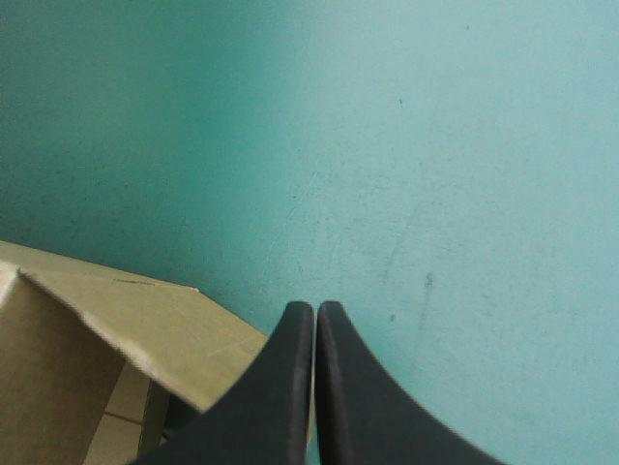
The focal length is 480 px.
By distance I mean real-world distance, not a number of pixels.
Measure the straight-line distance from the spot at pixel <548, 44> to the spot at pixel <67, 219>. Reply in plain English.
Answer: From the spot at pixel <548, 44> to the spot at pixel <67, 219> it is 0.415 m.
The spot at pixel <43, 118> is how far from the camera? Reply in plain English.
Answer: Along the camera's viewing axis, the spot at pixel <43, 118> is 0.415 m out.
If I'm looking through this camera, how far away is the spot at pixel <440, 377>? Reply in plain English.
Answer: The range from the camera to the spot at pixel <440, 377> is 0.332 m.
How far into the scene is the spot at pixel <468, 323>, counting from the camera? Reply in plain English.
Answer: From the viewpoint of this photo, the spot at pixel <468, 323> is 0.340 m away.
